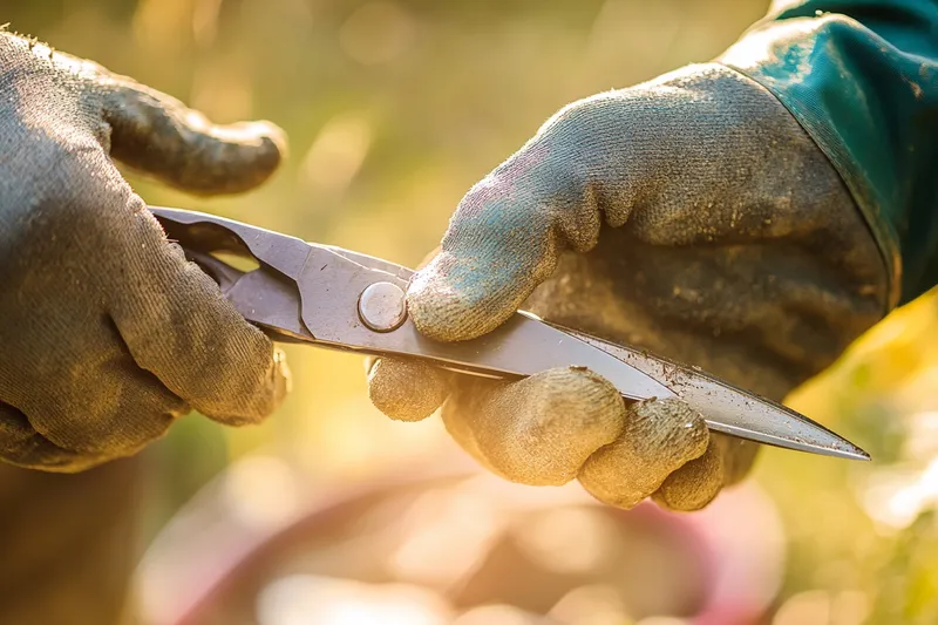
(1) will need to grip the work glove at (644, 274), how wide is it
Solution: 12.0cm
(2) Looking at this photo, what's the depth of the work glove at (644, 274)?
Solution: 30.7cm
